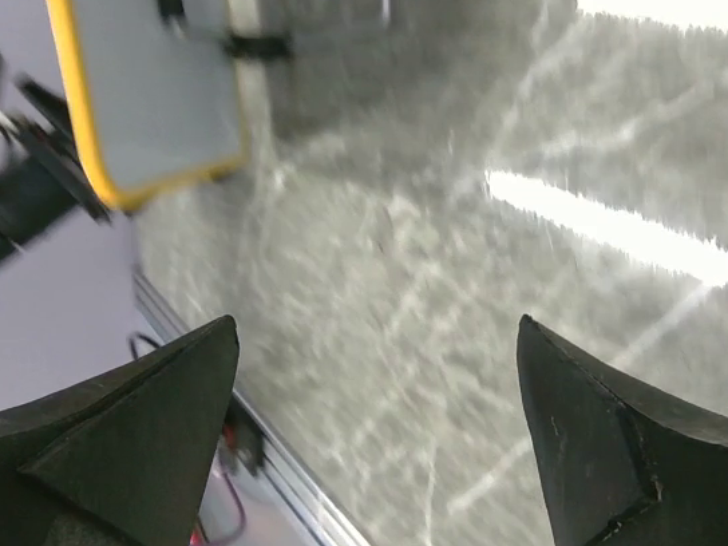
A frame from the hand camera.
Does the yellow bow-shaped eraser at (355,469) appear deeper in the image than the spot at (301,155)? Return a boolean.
Not in the image.
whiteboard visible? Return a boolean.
True
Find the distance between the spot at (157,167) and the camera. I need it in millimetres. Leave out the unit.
225
